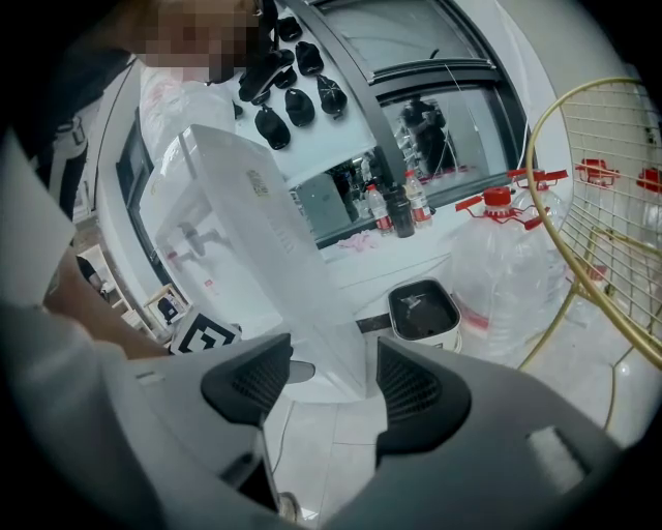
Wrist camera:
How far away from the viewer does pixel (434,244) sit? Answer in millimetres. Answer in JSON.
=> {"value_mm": 495}
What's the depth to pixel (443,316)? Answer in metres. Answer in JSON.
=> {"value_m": 0.43}
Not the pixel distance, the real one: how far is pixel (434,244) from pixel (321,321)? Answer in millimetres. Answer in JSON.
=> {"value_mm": 454}
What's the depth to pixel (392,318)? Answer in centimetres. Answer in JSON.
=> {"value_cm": 46}
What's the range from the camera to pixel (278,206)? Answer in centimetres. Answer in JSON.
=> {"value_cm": 36}
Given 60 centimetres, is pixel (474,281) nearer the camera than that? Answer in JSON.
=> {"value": true}
